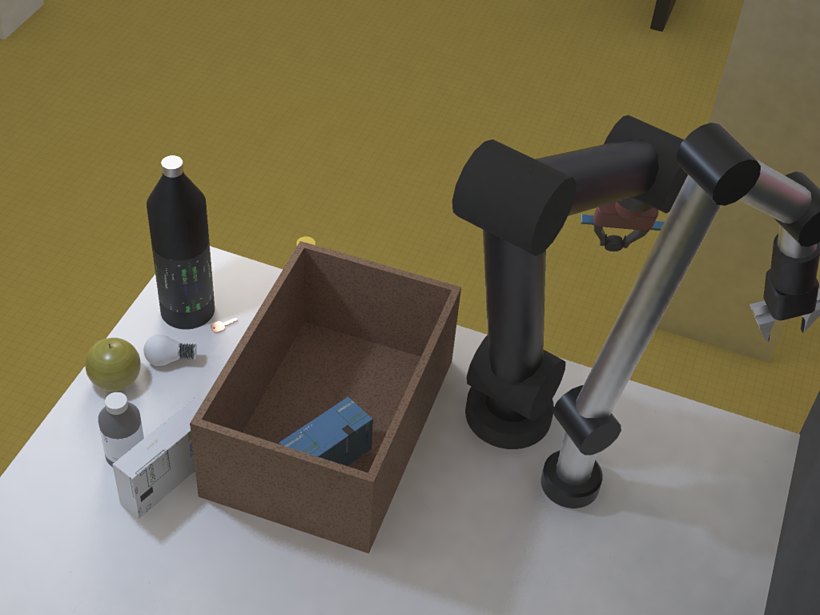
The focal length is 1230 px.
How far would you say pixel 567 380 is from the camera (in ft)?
6.367

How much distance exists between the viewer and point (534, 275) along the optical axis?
1534mm

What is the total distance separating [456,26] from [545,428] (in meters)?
2.591

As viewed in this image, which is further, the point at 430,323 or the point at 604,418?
the point at 430,323

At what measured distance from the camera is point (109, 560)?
1.671m

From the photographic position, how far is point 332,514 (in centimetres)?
166.4

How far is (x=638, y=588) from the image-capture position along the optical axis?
1.690 m

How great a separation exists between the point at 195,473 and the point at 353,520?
23.5 centimetres

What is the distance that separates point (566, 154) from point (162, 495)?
2.438 feet

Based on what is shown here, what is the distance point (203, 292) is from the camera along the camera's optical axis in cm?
192.9

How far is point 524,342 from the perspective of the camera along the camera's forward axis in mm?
1662

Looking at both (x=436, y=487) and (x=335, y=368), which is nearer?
(x=436, y=487)

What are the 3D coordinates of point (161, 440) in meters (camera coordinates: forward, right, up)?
(1.697, -0.344, -0.185)

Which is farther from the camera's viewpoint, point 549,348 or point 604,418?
point 549,348

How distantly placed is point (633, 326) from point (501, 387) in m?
0.284

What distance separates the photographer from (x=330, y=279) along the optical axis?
6.233ft

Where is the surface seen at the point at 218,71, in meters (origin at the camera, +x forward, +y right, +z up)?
(3.910, -0.612, 0.752)

